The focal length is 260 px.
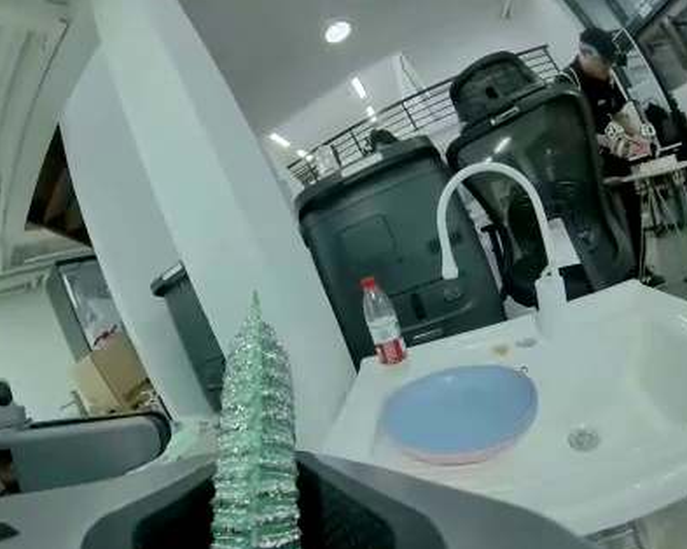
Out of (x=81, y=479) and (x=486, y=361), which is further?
(x=486, y=361)

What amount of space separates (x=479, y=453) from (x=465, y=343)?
0.323m

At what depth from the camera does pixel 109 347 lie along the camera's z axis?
922 mm

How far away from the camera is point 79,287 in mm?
1354

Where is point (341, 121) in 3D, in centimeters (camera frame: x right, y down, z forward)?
(9.1, -330.8, 560.0)

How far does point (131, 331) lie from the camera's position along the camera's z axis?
0.971 m

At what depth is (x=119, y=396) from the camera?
856 mm

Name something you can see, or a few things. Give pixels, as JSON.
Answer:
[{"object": "scrubber", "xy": [257, 486]}]

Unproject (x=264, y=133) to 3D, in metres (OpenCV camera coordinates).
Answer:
(-1.580, -3.197, 5.525)

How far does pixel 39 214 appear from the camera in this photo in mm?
1441

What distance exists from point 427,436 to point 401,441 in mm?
43

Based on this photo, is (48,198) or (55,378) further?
(55,378)

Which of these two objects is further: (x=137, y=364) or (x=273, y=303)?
(x=137, y=364)

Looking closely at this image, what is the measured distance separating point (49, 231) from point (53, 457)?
10.353ft

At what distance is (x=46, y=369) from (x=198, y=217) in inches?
137.38

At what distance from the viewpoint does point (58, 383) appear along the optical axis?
1742mm

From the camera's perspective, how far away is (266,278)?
1.637 ft

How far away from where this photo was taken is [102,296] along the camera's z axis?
58.90 inches
